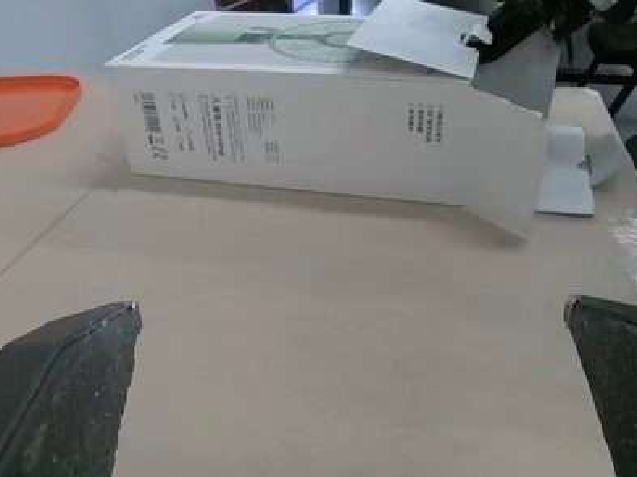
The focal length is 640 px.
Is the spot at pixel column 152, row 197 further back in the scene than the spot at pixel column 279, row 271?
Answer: yes
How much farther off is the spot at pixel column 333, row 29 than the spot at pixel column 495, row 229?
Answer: Looks like 97 millimeters.
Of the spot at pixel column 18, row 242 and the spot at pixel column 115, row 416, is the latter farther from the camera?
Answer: no
